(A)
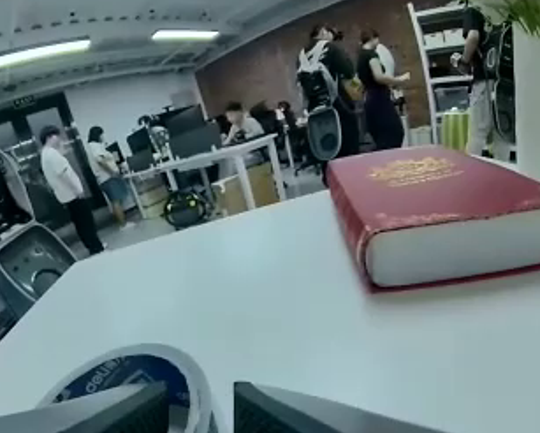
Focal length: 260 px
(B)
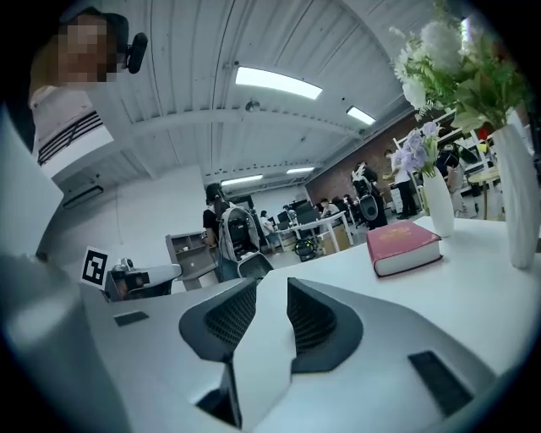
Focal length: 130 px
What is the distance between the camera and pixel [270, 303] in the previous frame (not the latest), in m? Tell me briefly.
It's 0.21 metres away.
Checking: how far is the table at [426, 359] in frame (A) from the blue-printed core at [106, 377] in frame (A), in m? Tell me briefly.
Around 0.18 metres, point to point.
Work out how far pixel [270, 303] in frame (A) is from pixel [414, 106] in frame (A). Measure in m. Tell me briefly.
The distance is about 4.47 metres.
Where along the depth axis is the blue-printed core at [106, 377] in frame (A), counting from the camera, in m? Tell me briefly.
Depth: 0.11 metres.
